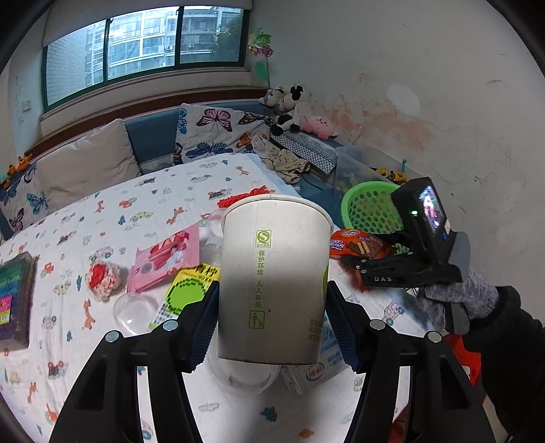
Prompt: I want to know how far the point at (272, 272) is from the camera. Use mm.
Response: 93 millimetres

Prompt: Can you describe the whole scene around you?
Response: I'm looking over a table covered with a white cloth with small animal prints, with packets, clear plastic items and a red-and-white ball on it, and a white container between my gripper fingers. Behind the table are butterfly-patterned cushions, some plush toys and a window with a building outside. On the right, a person in a dark sleeve and grey glove holds a black gripper device near a green basket.

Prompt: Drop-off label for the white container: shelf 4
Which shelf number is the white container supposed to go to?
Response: The white container should go to shelf 4.

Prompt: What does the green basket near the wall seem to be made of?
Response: Green plastic

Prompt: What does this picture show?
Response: It shows a white cylindrical container held between my black gripper fingers above a cluttered table with a patterned cloth, with another hand-held gripper device on the right.

